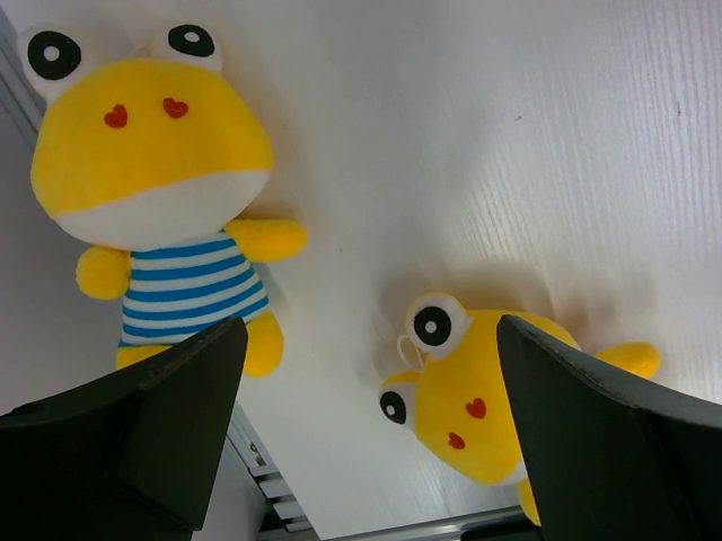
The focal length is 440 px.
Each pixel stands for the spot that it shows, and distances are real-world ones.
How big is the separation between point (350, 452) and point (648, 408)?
33.1 centimetres

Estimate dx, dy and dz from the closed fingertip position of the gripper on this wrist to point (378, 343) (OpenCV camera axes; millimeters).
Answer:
(8, 34, 175)

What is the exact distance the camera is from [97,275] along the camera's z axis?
231mm

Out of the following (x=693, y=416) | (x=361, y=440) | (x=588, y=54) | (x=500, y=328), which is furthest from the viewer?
(x=361, y=440)

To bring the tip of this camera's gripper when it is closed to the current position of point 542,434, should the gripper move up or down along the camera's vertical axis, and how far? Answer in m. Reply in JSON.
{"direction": "down", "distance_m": 0.022}

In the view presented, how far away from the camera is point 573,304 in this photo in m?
0.294

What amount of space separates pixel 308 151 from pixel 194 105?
7.8cm

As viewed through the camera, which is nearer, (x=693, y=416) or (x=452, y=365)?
(x=693, y=416)

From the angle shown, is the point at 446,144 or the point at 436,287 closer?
the point at 446,144

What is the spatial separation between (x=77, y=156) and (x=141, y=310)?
8.8 centimetres

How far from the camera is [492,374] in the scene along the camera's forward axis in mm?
241

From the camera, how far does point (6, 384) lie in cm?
27.7

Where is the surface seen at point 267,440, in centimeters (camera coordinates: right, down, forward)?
(-8.4, 14.4, 37.5)

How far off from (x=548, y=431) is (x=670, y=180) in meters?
0.222

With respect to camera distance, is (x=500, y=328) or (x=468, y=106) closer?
(x=500, y=328)

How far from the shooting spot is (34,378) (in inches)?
11.51

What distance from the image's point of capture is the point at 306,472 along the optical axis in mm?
385

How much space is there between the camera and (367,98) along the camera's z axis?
0.260 meters

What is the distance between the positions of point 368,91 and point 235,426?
0.312 m

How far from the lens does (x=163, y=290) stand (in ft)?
0.801

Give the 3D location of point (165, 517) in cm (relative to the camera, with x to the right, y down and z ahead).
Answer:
(-4.3, 5.3, 9.4)

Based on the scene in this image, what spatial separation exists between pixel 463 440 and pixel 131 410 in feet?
0.679

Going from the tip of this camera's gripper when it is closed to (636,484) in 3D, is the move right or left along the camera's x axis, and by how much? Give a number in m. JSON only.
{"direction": "right", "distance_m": 0.043}

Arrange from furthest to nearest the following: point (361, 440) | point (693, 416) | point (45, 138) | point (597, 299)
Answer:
point (361, 440) > point (597, 299) > point (45, 138) > point (693, 416)

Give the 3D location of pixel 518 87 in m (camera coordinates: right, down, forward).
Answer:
(0.086, -0.104, 0.247)

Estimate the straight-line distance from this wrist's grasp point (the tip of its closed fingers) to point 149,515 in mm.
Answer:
82

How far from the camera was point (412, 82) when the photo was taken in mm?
253
